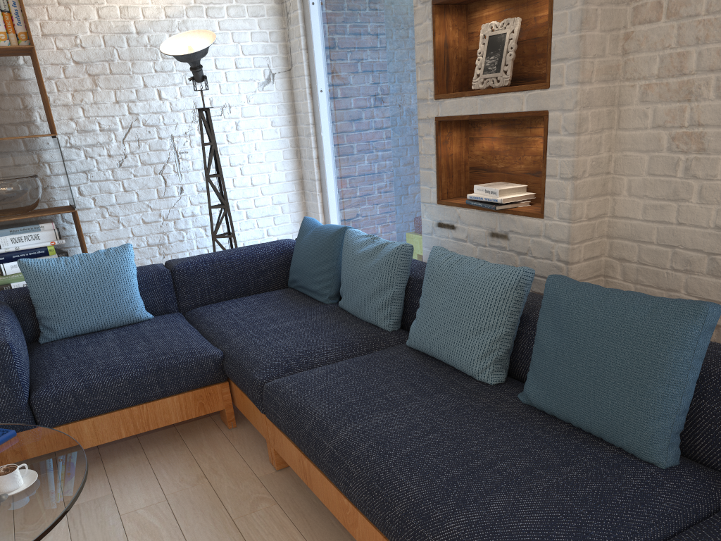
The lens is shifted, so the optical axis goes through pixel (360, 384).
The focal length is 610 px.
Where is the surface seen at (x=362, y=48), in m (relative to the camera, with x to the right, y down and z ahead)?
(0.01, -1.94, 3.54)

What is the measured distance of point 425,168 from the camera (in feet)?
9.36

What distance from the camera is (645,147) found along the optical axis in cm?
205

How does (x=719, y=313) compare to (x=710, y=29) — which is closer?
(x=719, y=313)

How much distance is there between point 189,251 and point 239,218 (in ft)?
1.38

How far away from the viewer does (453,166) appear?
9.19 feet

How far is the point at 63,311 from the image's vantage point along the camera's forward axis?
294cm

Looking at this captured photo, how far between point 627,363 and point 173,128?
11.3 feet

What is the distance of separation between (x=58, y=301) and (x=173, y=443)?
2.94ft

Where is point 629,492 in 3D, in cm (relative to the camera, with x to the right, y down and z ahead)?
(65, 26, 148)

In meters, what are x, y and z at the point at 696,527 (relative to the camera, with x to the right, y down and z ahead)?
(0.77, 0.33, 1.40)

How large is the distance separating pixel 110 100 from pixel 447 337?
9.46 feet

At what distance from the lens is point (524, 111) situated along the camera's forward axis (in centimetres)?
224

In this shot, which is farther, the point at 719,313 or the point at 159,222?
the point at 159,222

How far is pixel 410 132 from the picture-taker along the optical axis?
11.0 feet

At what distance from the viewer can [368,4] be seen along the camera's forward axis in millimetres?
3381

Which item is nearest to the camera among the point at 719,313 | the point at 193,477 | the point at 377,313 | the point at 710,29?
the point at 719,313

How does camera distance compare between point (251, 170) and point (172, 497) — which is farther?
point (251, 170)

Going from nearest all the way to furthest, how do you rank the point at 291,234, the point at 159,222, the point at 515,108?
the point at 515,108, the point at 159,222, the point at 291,234

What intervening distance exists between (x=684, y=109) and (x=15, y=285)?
3.41 m

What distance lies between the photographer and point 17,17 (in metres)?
3.17

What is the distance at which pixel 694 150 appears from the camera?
6.24 ft

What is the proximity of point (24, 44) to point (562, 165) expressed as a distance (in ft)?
9.43
